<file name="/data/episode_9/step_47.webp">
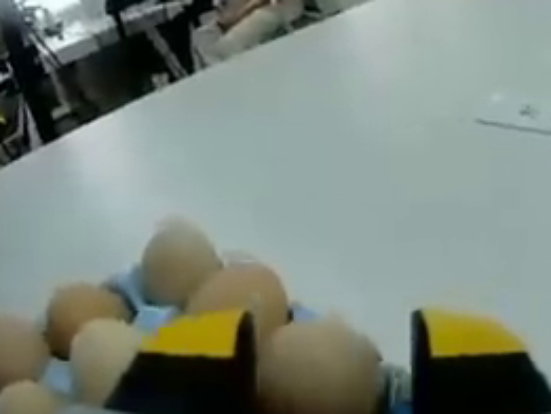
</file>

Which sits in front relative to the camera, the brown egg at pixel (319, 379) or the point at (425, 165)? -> The brown egg at pixel (319, 379), by the look of it.
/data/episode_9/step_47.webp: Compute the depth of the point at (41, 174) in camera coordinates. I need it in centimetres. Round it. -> Looks like 47 cm.
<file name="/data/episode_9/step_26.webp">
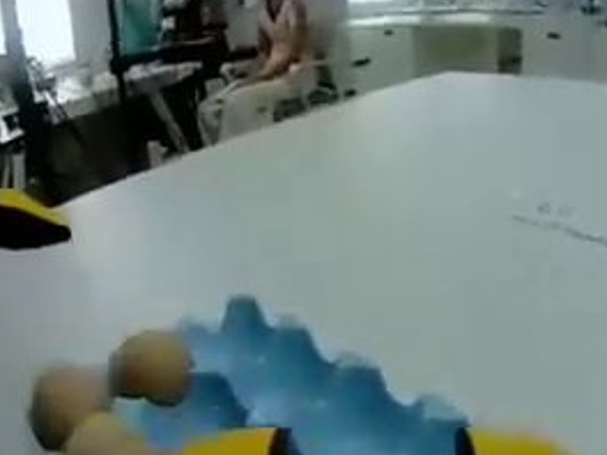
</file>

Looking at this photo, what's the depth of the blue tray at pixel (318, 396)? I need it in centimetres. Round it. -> That's 21 cm.
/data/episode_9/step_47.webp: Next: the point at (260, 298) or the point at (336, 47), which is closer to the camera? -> Going with the point at (260, 298).
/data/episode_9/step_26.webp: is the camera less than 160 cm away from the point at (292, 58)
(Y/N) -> N
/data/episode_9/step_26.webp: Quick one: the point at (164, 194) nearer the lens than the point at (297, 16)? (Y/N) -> Y
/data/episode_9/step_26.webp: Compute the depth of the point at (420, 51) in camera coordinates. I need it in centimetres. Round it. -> Somewhere near 292 cm.
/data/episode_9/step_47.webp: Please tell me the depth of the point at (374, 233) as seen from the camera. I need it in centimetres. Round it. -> About 25 cm from the camera.
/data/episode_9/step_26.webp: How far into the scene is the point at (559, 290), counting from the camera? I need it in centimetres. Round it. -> Maybe 27 cm.
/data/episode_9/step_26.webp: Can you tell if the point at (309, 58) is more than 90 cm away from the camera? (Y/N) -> Y
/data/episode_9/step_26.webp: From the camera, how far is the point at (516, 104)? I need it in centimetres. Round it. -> It's about 71 cm away.
